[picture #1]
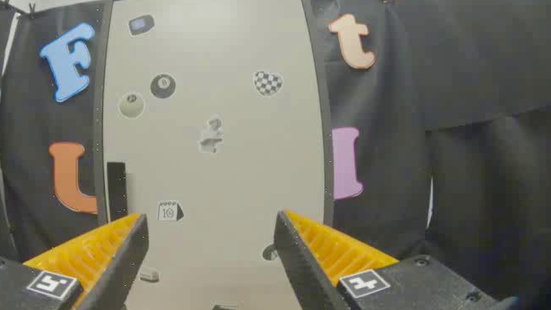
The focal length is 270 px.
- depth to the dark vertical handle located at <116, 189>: 377 mm
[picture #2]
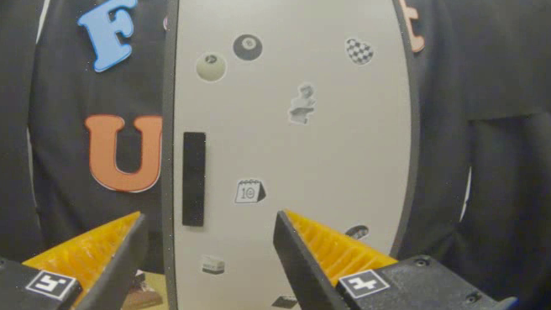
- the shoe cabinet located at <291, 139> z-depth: 375 mm
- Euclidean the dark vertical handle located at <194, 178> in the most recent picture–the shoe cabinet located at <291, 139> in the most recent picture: 147 mm
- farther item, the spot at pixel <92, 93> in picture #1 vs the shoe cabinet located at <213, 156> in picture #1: The spot at pixel <92, 93> in picture #1
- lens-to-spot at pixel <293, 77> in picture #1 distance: 418 mm
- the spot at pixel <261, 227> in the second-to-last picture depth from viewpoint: 417 mm
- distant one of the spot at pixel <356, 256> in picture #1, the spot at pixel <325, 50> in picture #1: The spot at pixel <325, 50> in picture #1
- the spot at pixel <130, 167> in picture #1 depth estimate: 384 mm
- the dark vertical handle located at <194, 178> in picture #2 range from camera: 367 mm
